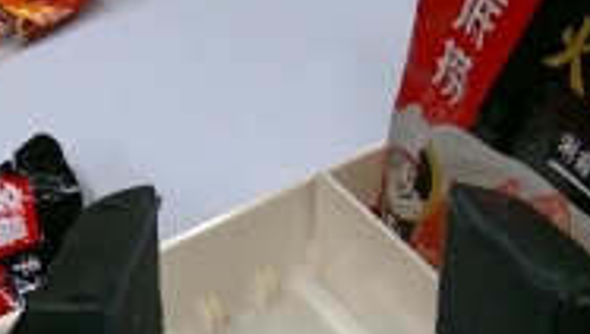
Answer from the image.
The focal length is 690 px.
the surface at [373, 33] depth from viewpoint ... 43 cm
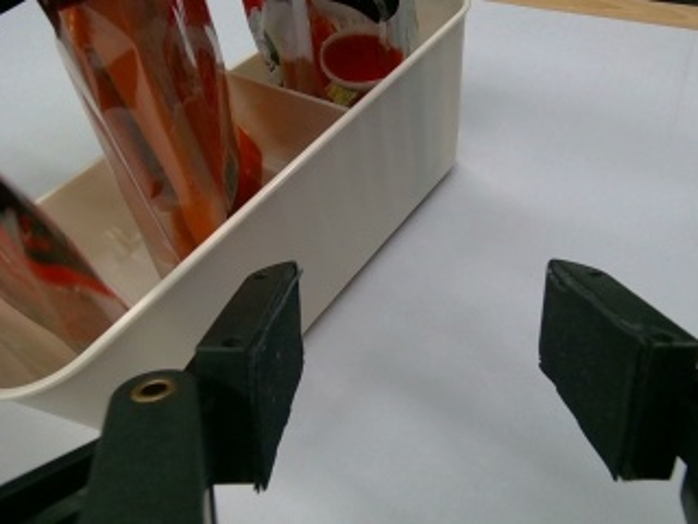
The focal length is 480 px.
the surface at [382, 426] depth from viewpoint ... 19 cm
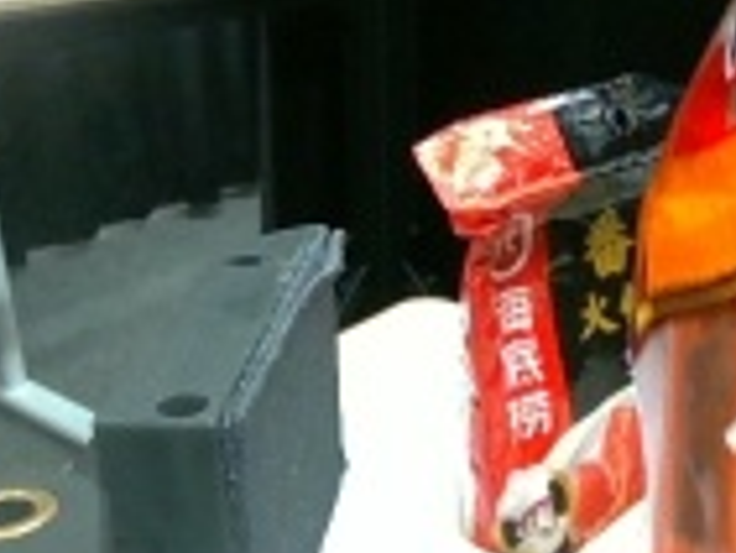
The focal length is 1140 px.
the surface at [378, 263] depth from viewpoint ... 174 cm
